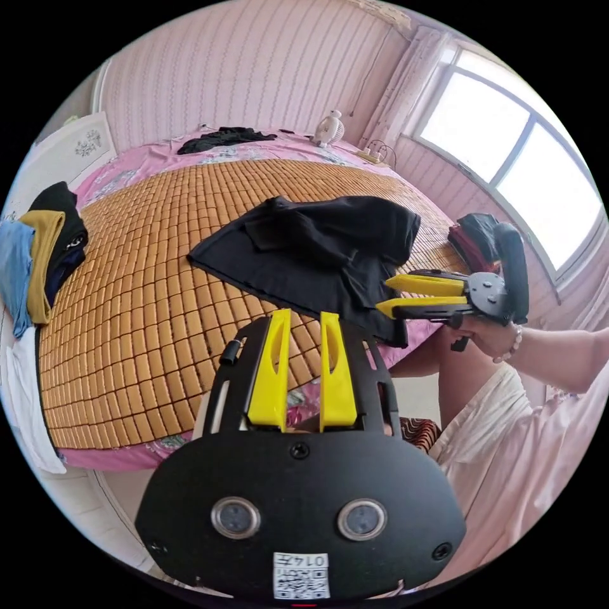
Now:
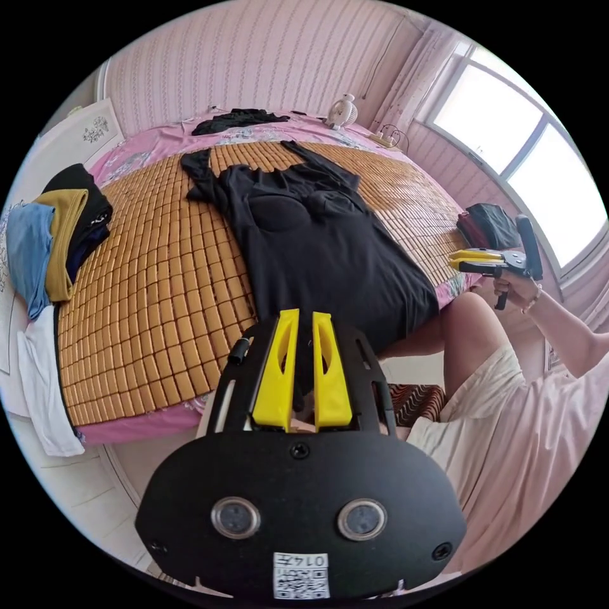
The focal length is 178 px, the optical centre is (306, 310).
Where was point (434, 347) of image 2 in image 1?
[429, 373]
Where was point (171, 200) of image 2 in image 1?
[144, 223]
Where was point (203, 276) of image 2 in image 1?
[164, 310]
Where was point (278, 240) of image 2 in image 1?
[245, 267]
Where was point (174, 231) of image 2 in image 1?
[141, 258]
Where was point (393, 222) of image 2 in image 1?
hidden
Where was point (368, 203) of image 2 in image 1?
hidden
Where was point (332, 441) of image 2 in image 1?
on the gripper
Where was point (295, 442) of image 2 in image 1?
on the gripper
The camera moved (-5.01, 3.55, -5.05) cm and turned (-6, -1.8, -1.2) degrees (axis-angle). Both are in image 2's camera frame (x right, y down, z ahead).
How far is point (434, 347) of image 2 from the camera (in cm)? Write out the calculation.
Same point in image 1: (429, 373)
Lens distortion: too large to triangulate
Estimated depth ≈ 63.9 cm
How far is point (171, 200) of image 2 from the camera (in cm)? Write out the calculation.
Same point in image 1: (144, 223)
Lens distortion: too large to triangulate
Estimated depth ≈ 41.2 cm
